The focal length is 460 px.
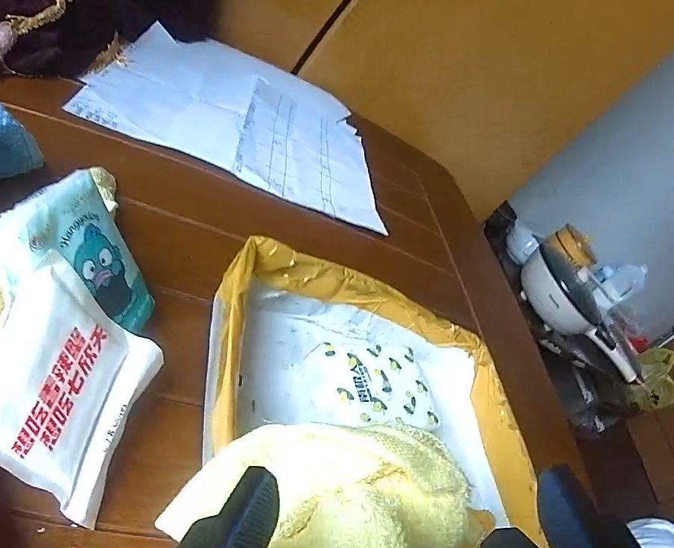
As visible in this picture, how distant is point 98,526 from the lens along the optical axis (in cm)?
13.9

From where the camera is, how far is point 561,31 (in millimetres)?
543

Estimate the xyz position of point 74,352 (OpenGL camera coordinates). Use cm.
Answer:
(-9.6, -2.4, -14.5)

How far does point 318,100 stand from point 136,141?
30.4 cm

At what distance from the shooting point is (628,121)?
130.0 cm

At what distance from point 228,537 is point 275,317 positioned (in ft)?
0.586

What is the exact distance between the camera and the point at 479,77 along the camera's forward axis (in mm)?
605

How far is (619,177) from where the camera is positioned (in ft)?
4.766

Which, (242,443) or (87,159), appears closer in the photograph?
(242,443)

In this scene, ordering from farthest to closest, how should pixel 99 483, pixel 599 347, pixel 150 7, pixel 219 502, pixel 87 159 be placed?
pixel 599 347 > pixel 150 7 > pixel 87 159 > pixel 99 483 > pixel 219 502

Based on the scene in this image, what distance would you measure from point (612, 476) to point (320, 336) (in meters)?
2.336

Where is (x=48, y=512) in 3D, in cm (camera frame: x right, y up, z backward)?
(-11.4, -8.1, -13.1)

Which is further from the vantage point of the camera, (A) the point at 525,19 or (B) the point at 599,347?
(B) the point at 599,347

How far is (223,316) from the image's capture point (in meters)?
0.197

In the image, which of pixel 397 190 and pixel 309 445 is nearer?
pixel 309 445

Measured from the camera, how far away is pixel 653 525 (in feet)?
2.541

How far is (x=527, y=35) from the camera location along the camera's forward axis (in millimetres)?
550

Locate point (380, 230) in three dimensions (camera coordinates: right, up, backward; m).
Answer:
(0.038, 0.039, -0.416)

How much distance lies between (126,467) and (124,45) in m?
0.403

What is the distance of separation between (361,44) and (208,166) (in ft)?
1.108

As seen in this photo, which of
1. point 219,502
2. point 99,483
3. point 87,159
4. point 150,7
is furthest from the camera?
point 150,7

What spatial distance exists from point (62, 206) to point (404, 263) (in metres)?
0.304

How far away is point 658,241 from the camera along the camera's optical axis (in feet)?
5.497
